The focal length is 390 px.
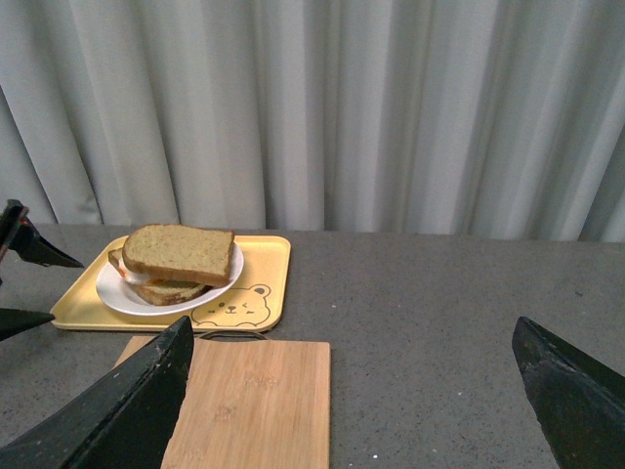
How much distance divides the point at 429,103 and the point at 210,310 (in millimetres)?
474

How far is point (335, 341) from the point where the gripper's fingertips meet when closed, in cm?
39.4

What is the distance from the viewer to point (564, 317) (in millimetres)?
521

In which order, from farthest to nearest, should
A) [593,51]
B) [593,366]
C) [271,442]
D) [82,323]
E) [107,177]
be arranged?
1. [107,177]
2. [593,51]
3. [82,323]
4. [271,442]
5. [593,366]

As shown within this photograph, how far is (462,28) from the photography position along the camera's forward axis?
56.1cm

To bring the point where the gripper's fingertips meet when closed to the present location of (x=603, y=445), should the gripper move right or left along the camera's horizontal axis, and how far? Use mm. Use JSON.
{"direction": "right", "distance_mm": 47}

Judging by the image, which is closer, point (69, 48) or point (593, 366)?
point (593, 366)

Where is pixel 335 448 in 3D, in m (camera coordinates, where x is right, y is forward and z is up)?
(0.021, 0.361, -0.196)

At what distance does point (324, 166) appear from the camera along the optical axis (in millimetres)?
691

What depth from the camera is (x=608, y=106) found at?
59.0cm

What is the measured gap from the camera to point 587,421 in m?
0.076

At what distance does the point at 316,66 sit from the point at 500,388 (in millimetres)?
500

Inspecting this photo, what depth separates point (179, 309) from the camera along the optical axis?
50.0 centimetres

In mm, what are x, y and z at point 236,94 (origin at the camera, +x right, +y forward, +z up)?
(-119, 606, 227)

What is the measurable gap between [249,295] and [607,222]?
649 millimetres

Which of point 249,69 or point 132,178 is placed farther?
point 132,178

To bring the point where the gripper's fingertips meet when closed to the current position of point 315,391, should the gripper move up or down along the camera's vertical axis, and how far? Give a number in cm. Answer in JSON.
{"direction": "down", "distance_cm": 13.2}

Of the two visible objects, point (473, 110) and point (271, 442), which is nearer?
point (271, 442)

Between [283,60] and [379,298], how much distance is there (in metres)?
0.383

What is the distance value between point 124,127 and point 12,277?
11.56 inches

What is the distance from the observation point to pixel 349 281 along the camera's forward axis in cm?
59.1

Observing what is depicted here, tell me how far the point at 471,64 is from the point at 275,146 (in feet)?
1.079

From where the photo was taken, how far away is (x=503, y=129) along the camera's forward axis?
2.142 ft

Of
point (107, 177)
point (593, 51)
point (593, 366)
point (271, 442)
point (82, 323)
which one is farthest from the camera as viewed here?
point (107, 177)

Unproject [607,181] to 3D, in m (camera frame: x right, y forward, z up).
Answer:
(0.511, 0.667, 0.101)

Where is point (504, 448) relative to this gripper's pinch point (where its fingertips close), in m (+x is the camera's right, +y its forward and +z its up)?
(0.172, 0.261, -0.174)

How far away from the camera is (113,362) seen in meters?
0.454
